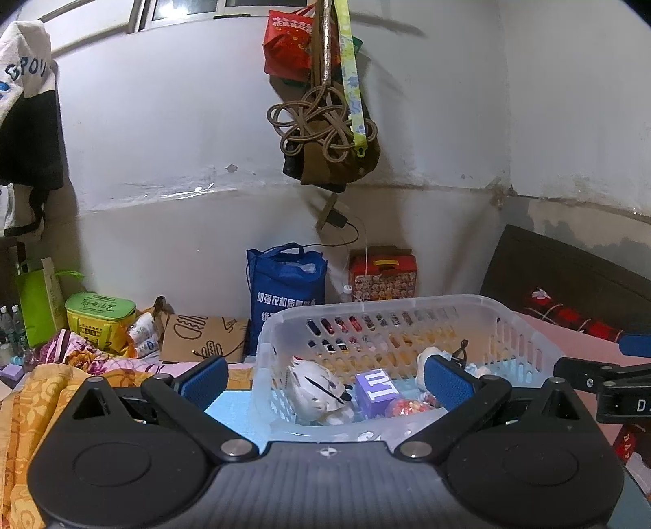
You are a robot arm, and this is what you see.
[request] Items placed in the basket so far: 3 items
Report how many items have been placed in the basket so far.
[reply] So far, 3 items have been placed in the basket.
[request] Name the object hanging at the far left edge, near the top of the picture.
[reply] A black and white bag
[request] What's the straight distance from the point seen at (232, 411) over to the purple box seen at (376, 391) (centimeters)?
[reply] Approximately 17.5 cm
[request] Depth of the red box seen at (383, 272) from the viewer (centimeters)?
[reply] Approximately 107.8 cm
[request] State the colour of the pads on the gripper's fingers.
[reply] Dark blue
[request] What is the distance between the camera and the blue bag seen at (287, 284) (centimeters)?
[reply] Approximately 90.4 cm
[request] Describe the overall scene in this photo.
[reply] A cluttered surface against a worn white wall holds a translucent plastic basket with small items inside, surrounded by bags, boxes and fabric. More bags hang on the wall above. Black gripper parts with blue pads fill the bottom of the view.
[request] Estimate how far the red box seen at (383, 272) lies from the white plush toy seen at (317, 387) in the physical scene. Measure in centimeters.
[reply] Approximately 84.5 cm
